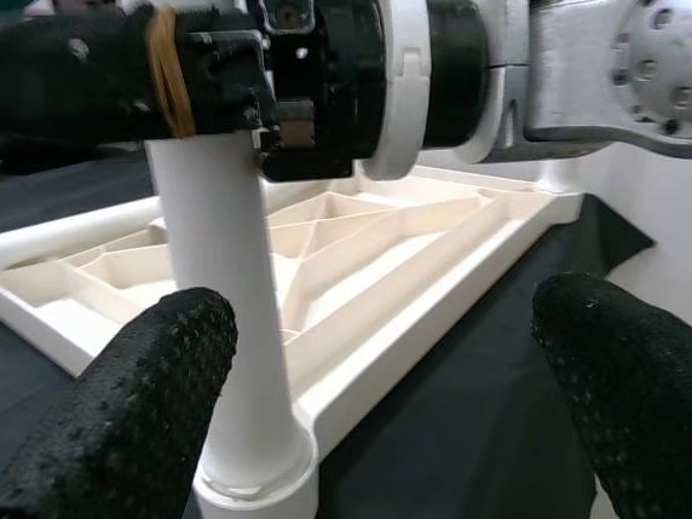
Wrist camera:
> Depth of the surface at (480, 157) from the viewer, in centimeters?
15.6 centimeters
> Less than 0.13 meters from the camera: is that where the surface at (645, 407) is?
Yep
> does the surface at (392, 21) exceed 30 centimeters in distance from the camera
Nope
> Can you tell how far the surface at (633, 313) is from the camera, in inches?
3.0 inches
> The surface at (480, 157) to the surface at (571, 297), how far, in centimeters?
7.9 centimeters
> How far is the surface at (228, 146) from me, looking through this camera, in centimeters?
14.2 centimeters
